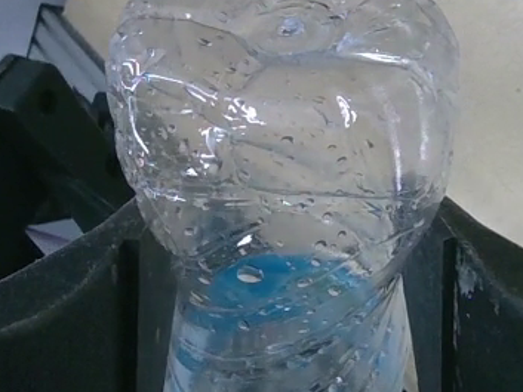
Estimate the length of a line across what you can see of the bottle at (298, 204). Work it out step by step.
Actual size ≈ 5.5 cm
Endpoints: (138, 203), (437, 206)
Size in the image = √((437 − 138)² + (206 − 203)²) = 299 px
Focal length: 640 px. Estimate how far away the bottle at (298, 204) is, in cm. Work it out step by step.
Depth = focal length × actual size ÷ size in the image = 640 × 5.5 ÷ 299 = 11.8 cm
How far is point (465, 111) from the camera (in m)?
0.370
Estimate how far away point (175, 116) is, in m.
0.110
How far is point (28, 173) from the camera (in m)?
0.207
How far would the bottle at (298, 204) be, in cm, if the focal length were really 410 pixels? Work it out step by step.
Depth = focal length × actual size ÷ size in the image = 410 × 5.5 ÷ 299 = 7.5 cm
